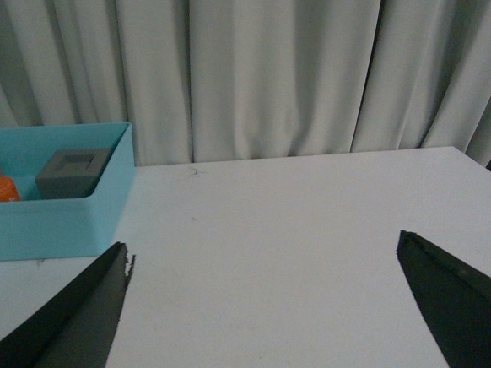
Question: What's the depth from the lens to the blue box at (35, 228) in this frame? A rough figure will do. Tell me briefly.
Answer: Maybe 43 cm.

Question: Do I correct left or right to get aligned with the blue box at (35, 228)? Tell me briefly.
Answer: Looks like left.

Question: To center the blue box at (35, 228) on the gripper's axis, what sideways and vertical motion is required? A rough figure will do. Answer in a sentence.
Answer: Go 25 cm to the left and 21 cm down.

